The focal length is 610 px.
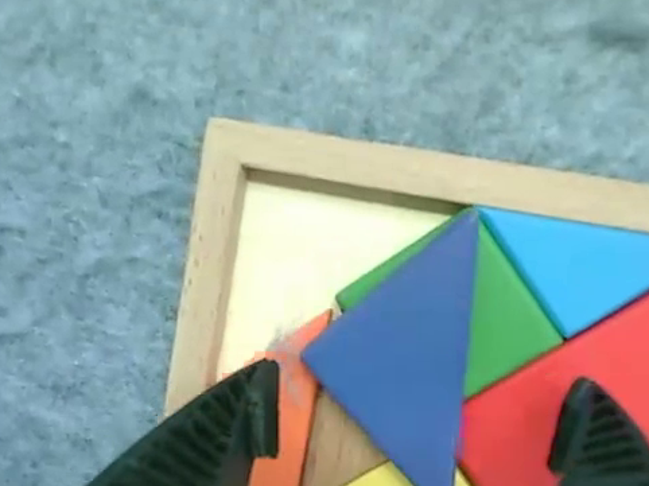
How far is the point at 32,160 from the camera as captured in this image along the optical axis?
152mm

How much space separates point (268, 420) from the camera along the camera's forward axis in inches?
4.41

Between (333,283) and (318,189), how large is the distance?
2.2 cm

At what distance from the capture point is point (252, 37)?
0.142 metres

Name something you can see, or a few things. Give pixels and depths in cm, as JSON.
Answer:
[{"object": "red triangle", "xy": [611, 373], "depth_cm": 12.5}, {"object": "grey carpet", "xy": [27, 212], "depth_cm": 15.3}, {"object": "light blue triangle", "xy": [585, 272], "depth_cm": 12.4}, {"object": "dark blue triangle", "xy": [410, 348], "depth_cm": 12.3}, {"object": "square wooden tray", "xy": [230, 164], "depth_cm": 13.5}]

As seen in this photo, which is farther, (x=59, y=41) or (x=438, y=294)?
(x=59, y=41)

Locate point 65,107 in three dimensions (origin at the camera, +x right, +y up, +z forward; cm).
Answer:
(-6.3, 3.3, 14.9)

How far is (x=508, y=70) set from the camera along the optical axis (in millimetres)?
133

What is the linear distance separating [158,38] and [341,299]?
7.5cm

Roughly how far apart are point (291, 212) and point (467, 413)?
59mm

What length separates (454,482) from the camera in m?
0.127

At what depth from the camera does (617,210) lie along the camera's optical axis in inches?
4.86

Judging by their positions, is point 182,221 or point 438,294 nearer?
point 438,294

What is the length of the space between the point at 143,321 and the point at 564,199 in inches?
3.99

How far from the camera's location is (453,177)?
128 mm

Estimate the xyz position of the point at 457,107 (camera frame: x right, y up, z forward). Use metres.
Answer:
(0.029, 0.030, 0.135)

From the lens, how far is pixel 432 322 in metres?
0.122
